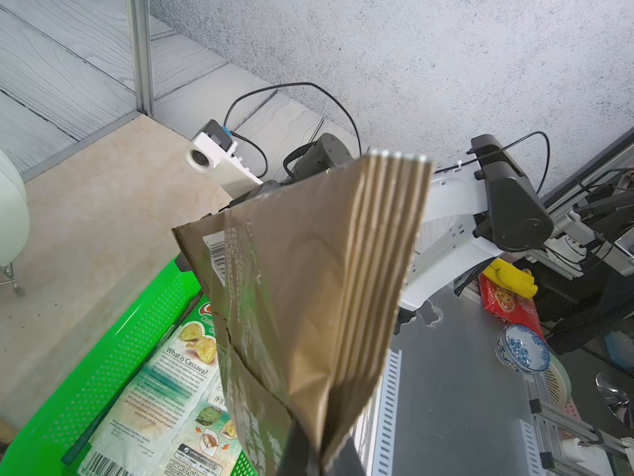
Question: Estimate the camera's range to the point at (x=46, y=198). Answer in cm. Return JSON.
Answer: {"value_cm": 52.0}

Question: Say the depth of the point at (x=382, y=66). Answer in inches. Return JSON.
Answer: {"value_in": 23.6}

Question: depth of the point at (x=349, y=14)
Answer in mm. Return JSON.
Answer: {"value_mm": 562}

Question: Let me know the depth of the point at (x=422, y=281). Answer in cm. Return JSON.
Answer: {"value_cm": 45.5}

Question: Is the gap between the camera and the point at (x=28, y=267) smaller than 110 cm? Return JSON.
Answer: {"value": true}

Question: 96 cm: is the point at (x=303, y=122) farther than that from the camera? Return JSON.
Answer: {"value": false}

